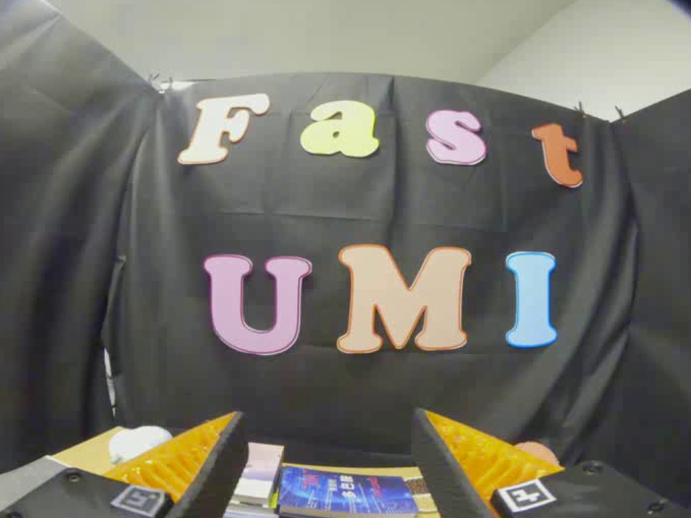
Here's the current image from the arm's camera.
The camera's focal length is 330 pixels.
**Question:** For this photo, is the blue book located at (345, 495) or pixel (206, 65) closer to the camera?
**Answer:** blue book located at (345, 495)

